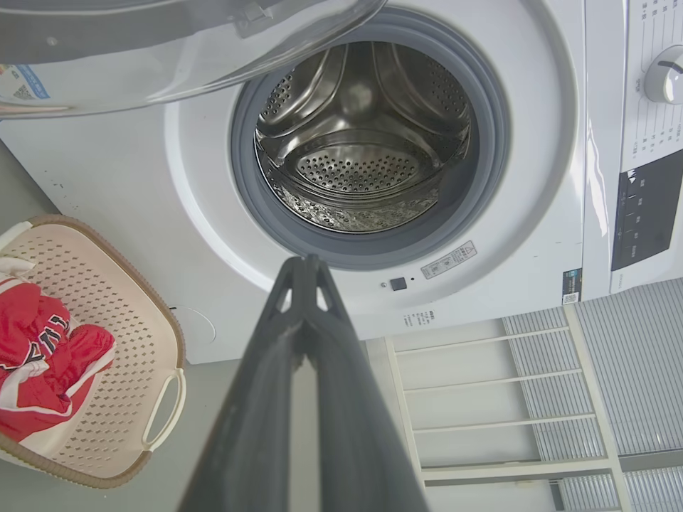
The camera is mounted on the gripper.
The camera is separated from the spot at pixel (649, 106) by 391 millimeters.
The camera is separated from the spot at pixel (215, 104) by 412 millimeters.
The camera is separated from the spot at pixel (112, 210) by 491 millimeters.
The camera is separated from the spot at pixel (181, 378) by 501 millimeters.
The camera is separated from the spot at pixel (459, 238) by 510 millimeters.
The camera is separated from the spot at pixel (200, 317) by 618 millimeters.
